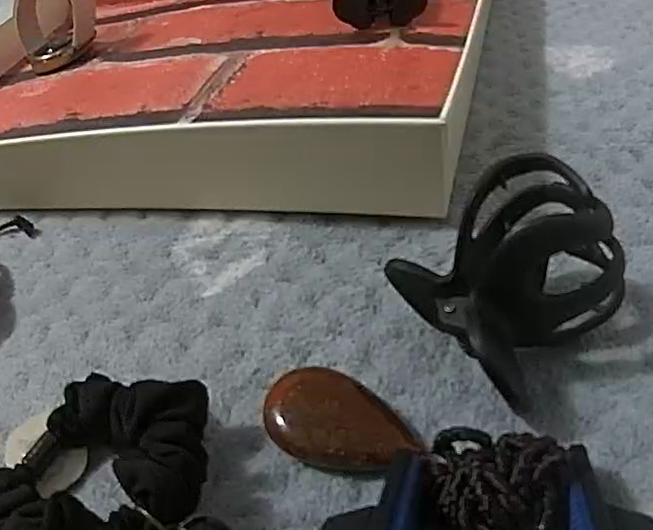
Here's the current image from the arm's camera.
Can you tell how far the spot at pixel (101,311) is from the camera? around 18.4 centimetres
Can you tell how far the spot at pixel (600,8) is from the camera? around 30.1 centimetres
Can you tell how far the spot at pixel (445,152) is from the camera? around 16.7 centimetres
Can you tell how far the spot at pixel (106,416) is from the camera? around 14.0 centimetres
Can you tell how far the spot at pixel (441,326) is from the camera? around 15.1 centimetres
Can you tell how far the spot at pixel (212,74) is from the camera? around 28.9 centimetres
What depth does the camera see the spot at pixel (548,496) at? around 10.1 centimetres
